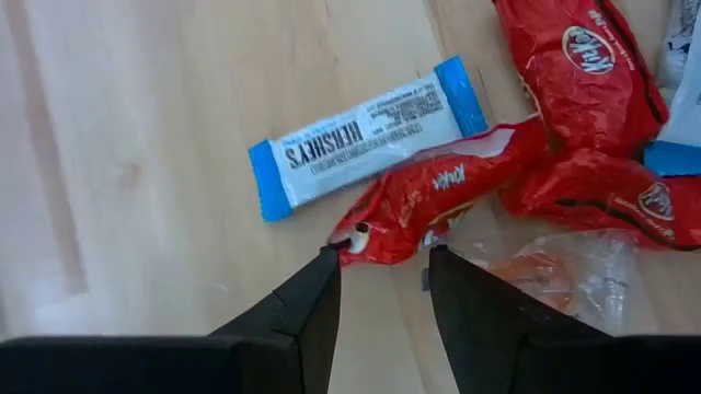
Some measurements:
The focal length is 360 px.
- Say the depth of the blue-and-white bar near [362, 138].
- about 13.8 cm
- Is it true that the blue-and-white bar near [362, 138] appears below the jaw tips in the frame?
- no
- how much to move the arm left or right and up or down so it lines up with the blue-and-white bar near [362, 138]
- left: 0.7 cm, up: 3.1 cm
